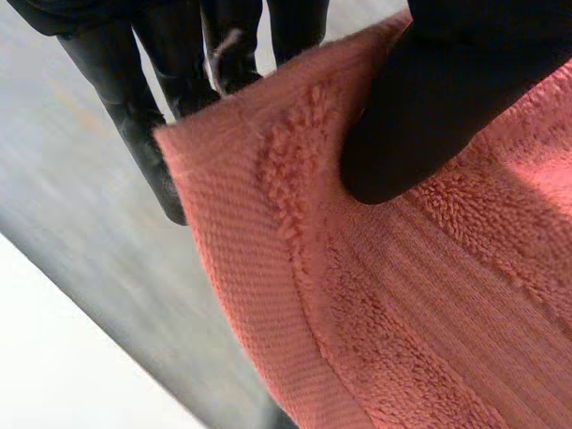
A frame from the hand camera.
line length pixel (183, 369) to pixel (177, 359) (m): 0.021
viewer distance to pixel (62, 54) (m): 0.549
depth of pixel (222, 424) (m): 0.612
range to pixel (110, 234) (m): 0.577
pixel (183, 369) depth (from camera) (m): 0.601
